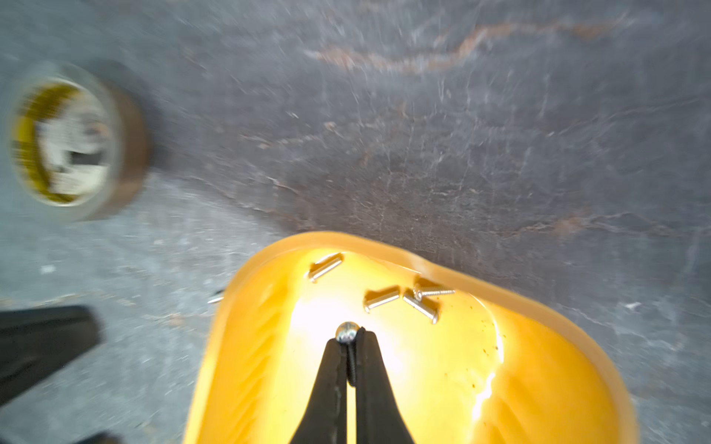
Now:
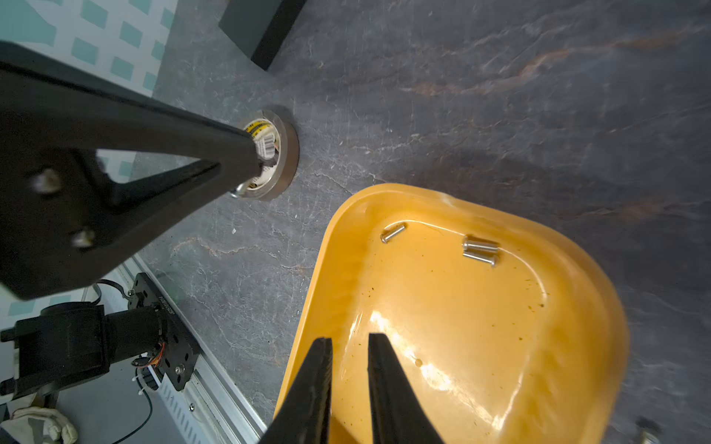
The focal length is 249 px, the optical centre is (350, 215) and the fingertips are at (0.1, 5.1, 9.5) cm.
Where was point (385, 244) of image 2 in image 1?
[314, 284]
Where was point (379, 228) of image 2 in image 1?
[306, 261]
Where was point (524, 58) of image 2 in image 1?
[462, 29]
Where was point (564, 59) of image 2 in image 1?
[505, 38]
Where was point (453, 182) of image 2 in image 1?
[382, 191]
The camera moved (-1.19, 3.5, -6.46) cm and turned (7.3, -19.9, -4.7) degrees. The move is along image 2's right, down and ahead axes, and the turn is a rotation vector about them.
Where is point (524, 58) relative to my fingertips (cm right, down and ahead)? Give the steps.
In image 1: (462, 29)
Lens distortion: small
With the camera's turn undone = (462, 29) rotated by (-7.3, 19.9, 4.7) degrees = (591, 49)
Disparity in x = 591 − 524 = 67 px
Pixels from centre = 591 − 350 = 241 px
Depth = (focal length × move right − pixels from centre × move ahead) ÷ disparity = (249 × (-1.19) − 241 × (-6.46)) ÷ 67 = (-296.31 − (-1556.86)) ÷ 67 = 1260.55 ÷ 67 = 18.8 cm
Right of the camera ≈ 13.2 cm
Down from the camera ≈ -11.1 cm
Offset = (right, down, depth) − fingertips = (13.2, -11.1, 18.8) − (0.1, 5.1, 9.5) = (13.1, -16.2, 9.3) cm
Is that point where the fingertips would close? no
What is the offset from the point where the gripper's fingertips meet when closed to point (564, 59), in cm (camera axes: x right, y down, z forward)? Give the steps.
In image 1: (505, 38)
Lens distortion: small
With the camera's turn undone = (505, 38) rotated by (-7.3, 19.9, 4.7) degrees = (659, 50)
Disparity in x = 659 − 564 = 95 px
Pixels from centre = 659 − 350 = 309 px
Depth = (focal length × move right − pixels from centre × move ahead) ÷ disparity = (249 × (-1.19) − 309 × (-6.46)) ÷ 95 = (-296.31 − (-1996.14)) ÷ 95 = 1699.83 ÷ 95 = 17.9 cm
Right of the camera ≈ 15.5 cm
Down from the camera ≈ -10.5 cm
Offset = (right, down, depth) − fingertips = (15.5, -10.5, 17.9) − (0.1, 5.1, 9.5) = (15.4, -15.6, 8.4) cm
Is that point where the fingertips would close? no
